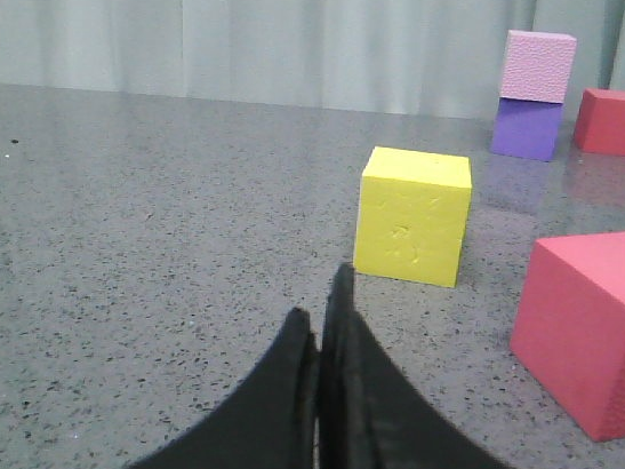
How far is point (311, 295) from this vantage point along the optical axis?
306 mm

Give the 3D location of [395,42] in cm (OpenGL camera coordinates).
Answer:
(10.6, 24.4, -70.9)

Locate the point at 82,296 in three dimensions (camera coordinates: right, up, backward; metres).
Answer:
(-0.118, -0.032, -0.295)

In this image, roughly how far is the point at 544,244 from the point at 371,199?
100 mm

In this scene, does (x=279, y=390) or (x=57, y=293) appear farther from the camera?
(x=57, y=293)

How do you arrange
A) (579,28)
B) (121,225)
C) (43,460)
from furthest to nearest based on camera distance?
1. (579,28)
2. (121,225)
3. (43,460)

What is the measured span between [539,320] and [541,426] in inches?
1.77

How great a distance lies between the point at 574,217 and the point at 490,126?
0.983 feet

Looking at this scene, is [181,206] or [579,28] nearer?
[181,206]

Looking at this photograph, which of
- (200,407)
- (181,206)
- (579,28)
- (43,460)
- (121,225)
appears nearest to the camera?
(43,460)

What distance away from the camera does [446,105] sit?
734 mm

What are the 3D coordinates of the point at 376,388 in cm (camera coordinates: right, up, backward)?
(1.0, -2.3, -8.5)

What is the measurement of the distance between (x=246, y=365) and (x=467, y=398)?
0.315 ft

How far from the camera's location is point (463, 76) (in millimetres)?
718

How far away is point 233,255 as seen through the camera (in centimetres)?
34.4

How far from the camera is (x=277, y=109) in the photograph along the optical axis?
72.2cm

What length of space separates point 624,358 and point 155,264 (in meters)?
0.242

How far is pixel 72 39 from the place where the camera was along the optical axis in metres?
0.737

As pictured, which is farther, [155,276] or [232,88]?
[232,88]

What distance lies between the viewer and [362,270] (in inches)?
12.98

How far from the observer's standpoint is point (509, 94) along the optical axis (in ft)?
1.797

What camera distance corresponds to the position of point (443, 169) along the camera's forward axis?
321 mm

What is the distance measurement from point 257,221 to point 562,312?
0.726 ft
